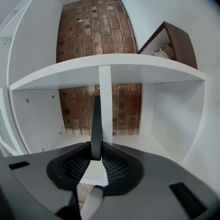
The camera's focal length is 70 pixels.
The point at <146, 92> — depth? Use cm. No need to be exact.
32
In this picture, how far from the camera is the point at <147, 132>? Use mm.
372
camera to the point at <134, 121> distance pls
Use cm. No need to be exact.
45
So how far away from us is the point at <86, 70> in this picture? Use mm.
91
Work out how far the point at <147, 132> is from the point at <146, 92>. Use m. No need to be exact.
0.21
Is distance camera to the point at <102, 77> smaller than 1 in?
no
